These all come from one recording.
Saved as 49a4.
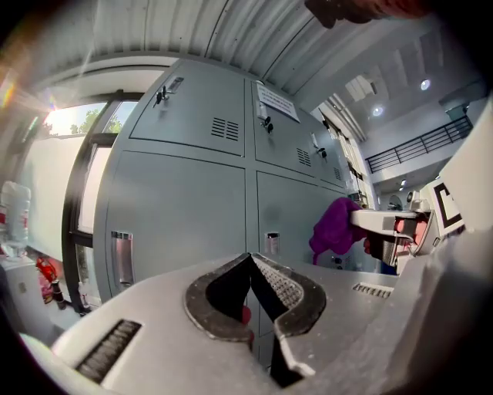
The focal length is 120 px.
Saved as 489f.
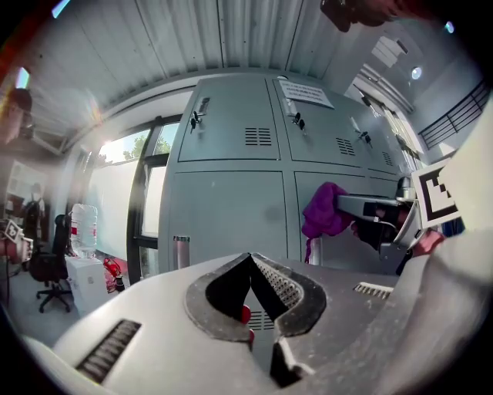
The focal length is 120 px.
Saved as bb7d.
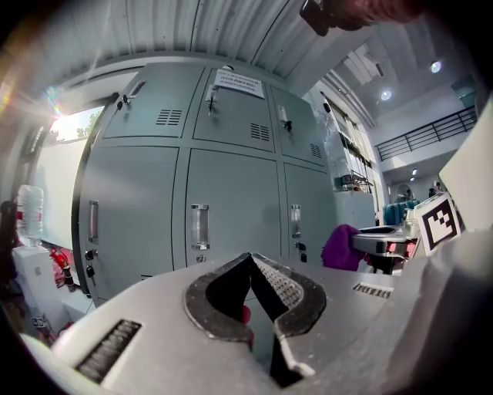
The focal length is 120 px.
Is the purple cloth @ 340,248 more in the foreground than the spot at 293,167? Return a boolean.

True

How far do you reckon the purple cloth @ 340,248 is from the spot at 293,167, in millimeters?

303

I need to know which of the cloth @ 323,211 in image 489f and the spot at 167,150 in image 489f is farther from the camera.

spot at 167,150 in image 489f

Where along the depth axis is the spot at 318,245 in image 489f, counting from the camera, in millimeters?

227

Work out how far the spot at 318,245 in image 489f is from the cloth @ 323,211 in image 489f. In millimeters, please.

114

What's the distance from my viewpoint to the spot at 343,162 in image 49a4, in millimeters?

785

